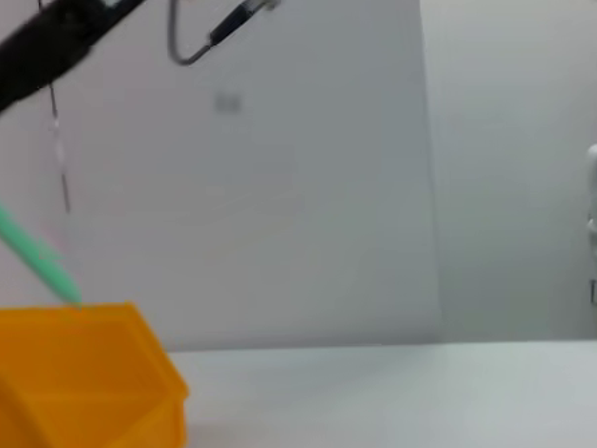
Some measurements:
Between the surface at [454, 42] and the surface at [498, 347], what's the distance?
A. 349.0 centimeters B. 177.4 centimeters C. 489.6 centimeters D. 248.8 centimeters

B

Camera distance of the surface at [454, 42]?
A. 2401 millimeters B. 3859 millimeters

A

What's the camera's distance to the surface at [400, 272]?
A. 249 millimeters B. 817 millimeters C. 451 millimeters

B

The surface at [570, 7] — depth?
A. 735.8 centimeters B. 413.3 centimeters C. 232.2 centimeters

C

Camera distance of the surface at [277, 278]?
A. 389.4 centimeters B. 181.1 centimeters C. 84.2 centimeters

C

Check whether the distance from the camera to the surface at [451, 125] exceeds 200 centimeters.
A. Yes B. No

A

